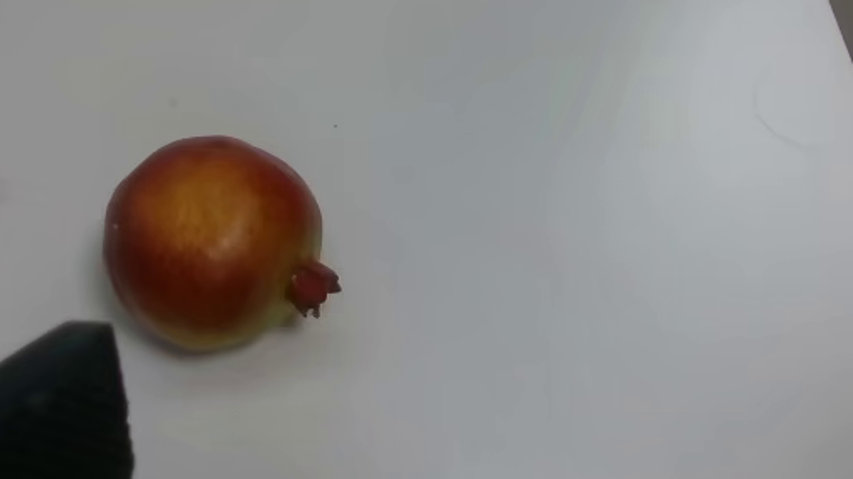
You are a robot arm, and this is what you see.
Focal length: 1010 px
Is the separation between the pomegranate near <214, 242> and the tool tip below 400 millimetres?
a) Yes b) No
a) Yes
